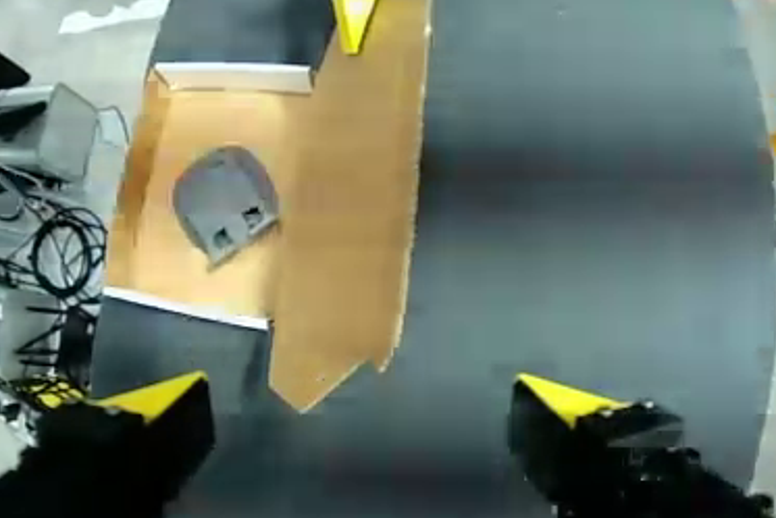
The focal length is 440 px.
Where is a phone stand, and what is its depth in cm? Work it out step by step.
Pixel: (227, 198)
Endpoints: (183, 230), (267, 172)
Size in the image = sqrt((267 - 183)**2 + (230 - 172)**2) = 102 px
Real size ~ 8.4 cm
Depth = focal length * real size / size in the image = 440 * 8.4 / 102 = 36.2 cm
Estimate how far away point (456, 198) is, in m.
0.34
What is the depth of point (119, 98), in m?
1.22
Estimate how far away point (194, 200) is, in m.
0.34
